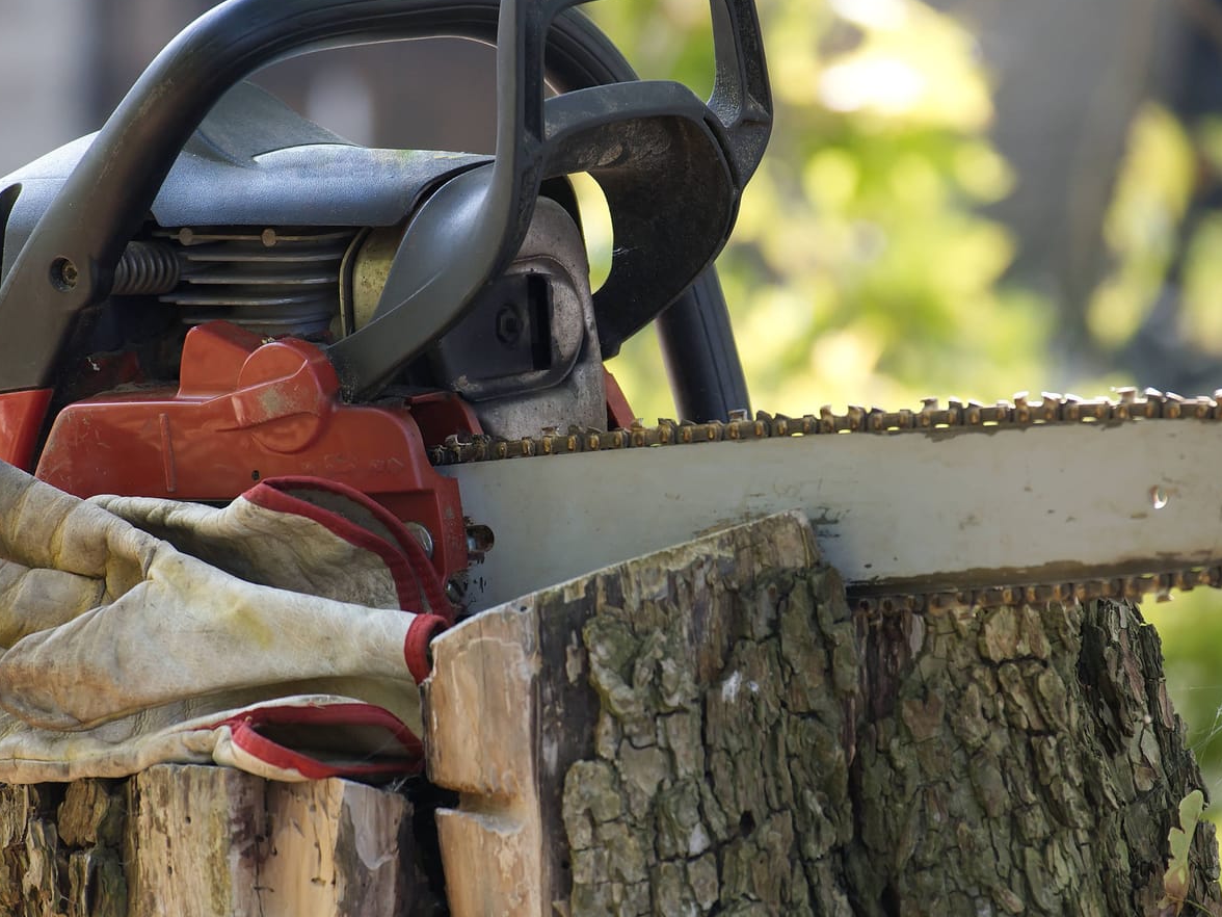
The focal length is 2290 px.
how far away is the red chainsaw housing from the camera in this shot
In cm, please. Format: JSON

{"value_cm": 91.6}

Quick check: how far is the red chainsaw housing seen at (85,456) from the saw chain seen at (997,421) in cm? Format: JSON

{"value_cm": 36.2}

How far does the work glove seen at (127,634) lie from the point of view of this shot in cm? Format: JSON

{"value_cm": 83.8}

